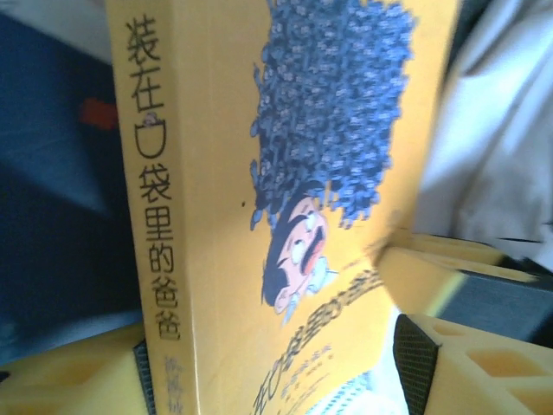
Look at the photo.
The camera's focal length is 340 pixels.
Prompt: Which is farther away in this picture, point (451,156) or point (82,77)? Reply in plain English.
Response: It would be point (451,156).

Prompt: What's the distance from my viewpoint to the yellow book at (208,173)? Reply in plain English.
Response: Approximately 2.5in.

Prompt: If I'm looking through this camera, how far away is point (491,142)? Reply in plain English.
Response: Somewhere near 8.0in.

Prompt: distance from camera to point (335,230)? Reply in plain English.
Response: It's about 4.8in away.

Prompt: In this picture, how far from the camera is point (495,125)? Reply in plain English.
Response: Close to 7.8in.

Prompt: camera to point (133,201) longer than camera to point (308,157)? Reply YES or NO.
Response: NO

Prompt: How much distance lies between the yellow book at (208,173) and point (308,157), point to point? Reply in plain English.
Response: Close to 1.6in.

